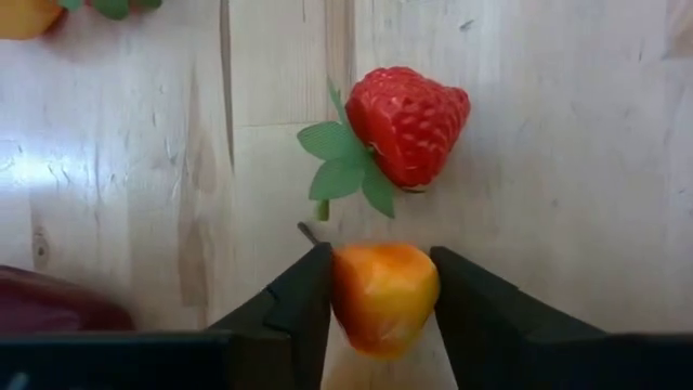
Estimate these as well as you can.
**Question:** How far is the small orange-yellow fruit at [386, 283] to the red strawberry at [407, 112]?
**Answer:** About 4 cm apart.

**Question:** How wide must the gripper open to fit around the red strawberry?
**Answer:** 3 cm, roughly.

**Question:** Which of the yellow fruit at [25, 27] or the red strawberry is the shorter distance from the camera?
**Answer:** The red strawberry is in front.

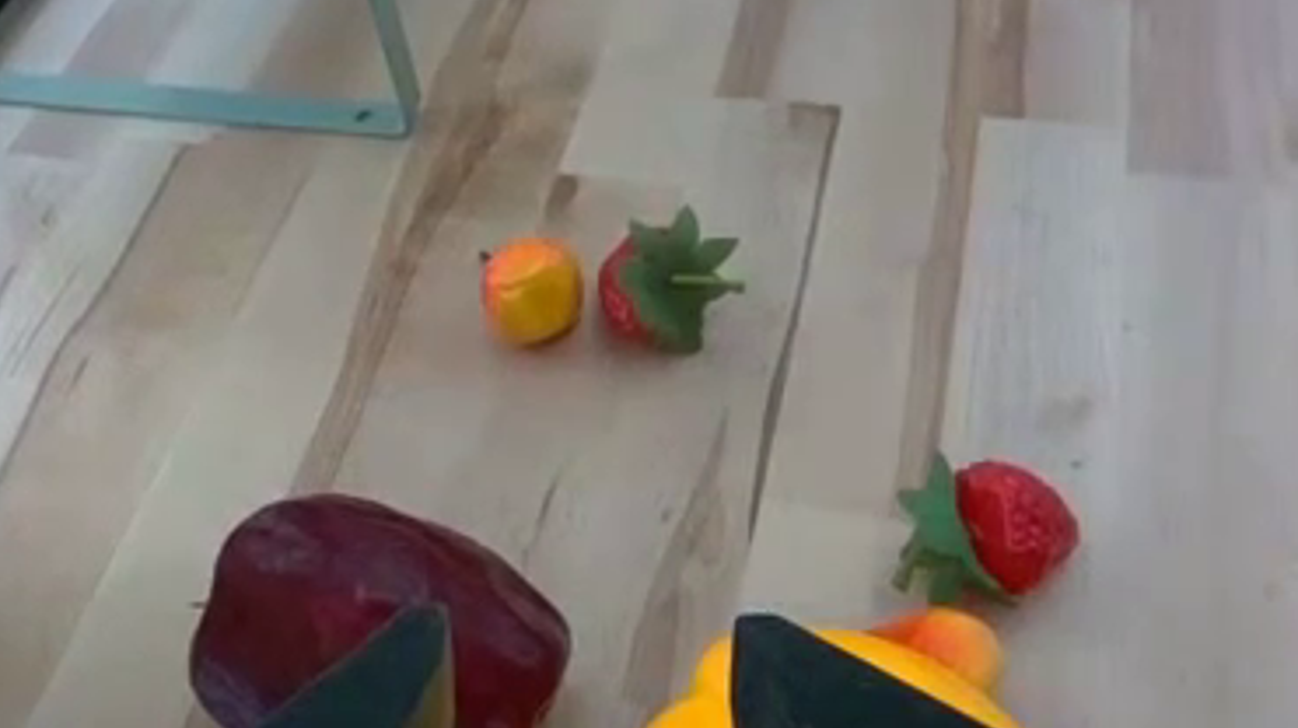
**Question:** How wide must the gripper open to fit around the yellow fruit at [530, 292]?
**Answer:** 3 cm, roughly.

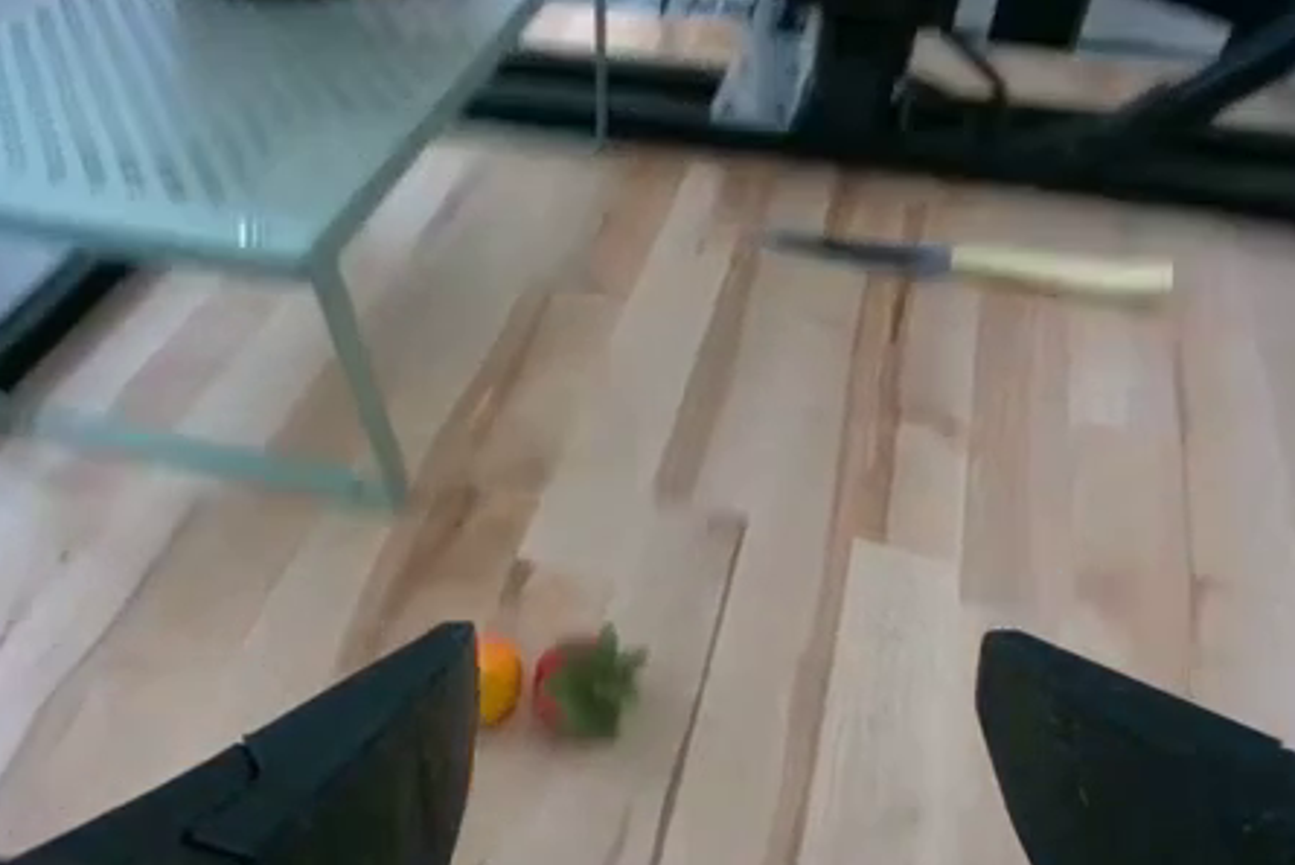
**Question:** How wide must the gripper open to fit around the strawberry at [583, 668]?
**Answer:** 3 cm, roughly.

